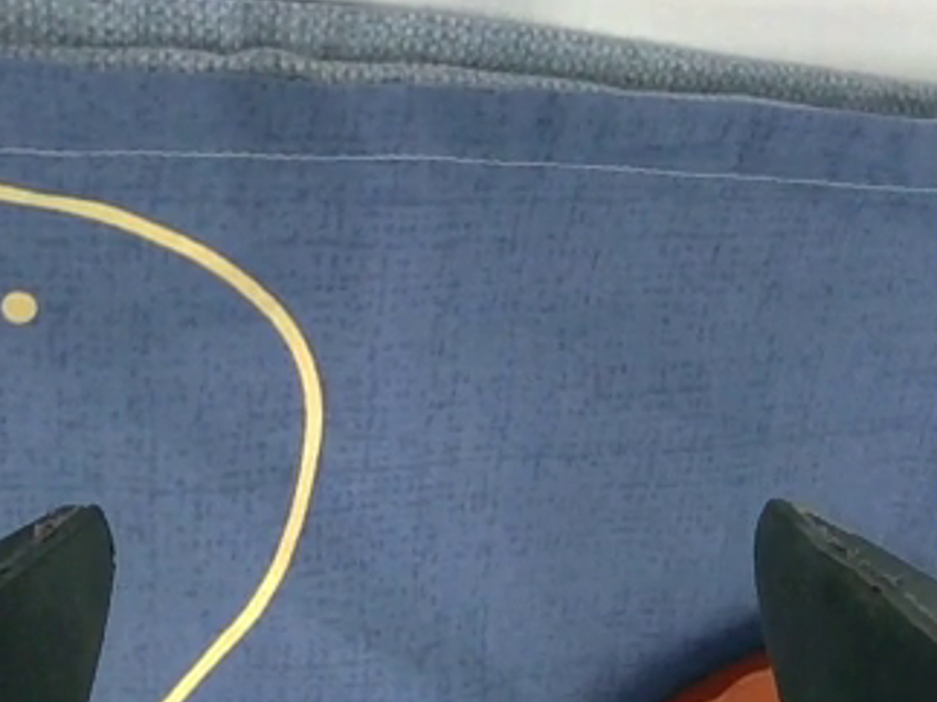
Along the gripper's forward direction, how far do the fingertips have left to the dark blue cloth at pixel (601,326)?
(A) 5.7 centimeters
(B) 10.0 centimeters
(C) 3.3 centimeters
(D) 17.4 centimeters
B
Which direction and how far sideways to align the fingertips with the dark blue cloth?
(A) left 4.0 centimeters
(B) right 4.0 centimeters
B
